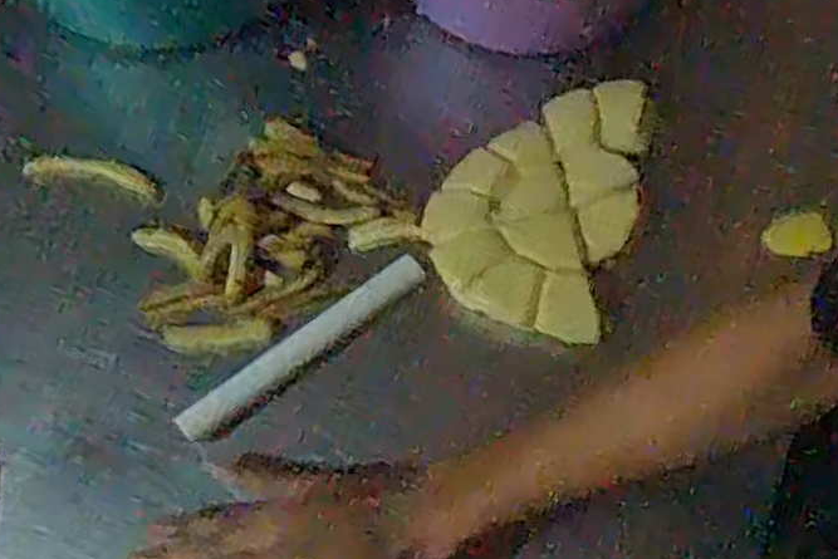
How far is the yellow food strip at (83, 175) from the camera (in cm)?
60.1
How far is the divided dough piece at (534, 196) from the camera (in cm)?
59.8
